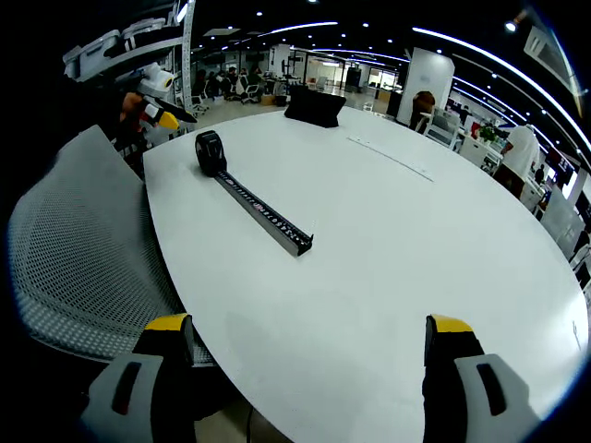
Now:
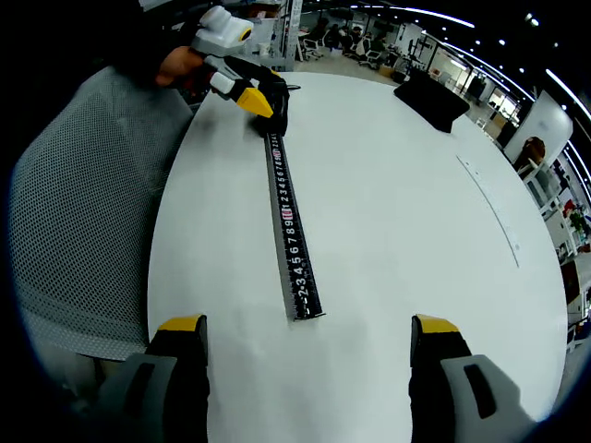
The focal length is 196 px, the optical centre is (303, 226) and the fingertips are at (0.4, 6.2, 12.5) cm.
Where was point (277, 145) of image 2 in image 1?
[226, 177]
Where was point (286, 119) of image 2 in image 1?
[225, 159]
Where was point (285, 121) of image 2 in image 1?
[224, 160]
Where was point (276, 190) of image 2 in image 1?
[244, 199]
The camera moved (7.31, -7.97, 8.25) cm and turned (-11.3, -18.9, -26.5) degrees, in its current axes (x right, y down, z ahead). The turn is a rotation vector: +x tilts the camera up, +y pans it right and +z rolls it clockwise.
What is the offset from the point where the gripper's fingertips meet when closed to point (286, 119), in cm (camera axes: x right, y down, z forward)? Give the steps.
In image 1: (225, 159)
Lens distortion: too large to triangulate
Estimated depth ≈ 26.2 cm
Right of the camera ≈ -2.5 cm
Down from the camera ≈ -16.1 cm
Offset = (right, down, depth) - fingertips = (-2.5, -16.1, 26.2) - (0.4, 6.2, 12.5) = (-2.9, -22.3, 13.7) cm
Would closing now pinch that exact spot? no
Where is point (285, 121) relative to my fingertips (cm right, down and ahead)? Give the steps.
In image 1: (224, 160)
Lens distortion: too large to triangulate
Estimated depth ≈ 26.2 cm
Right of the camera ≈ -2.6 cm
Down from the camera ≈ -15.8 cm
Offset = (right, down, depth) - fingertips = (-2.6, -15.8, 26.2) - (0.4, 6.2, 12.5) = (-3.0, -22.0, 13.7) cm
Would closing now pinch that exact spot? no
